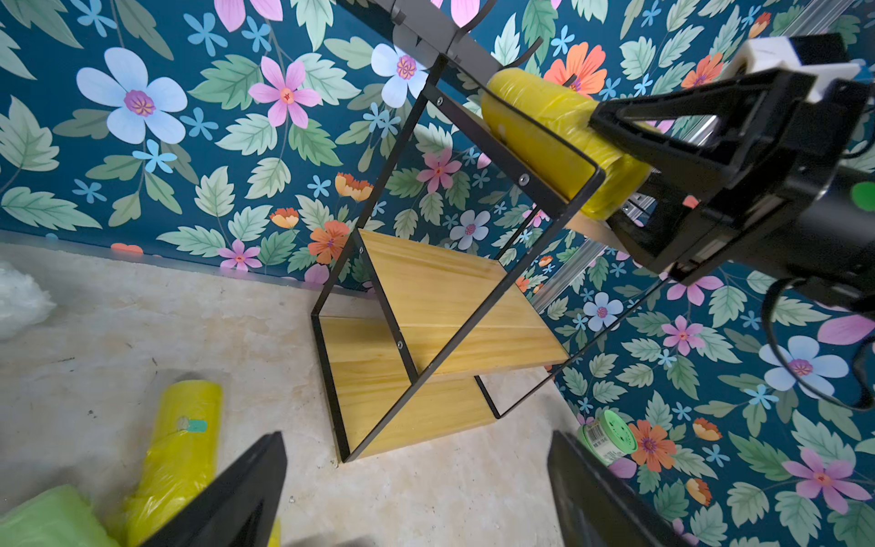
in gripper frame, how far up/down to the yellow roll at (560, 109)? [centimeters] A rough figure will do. Up by 9 cm
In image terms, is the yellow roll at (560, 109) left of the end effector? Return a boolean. False
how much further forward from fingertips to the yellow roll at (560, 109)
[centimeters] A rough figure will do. 17 cm
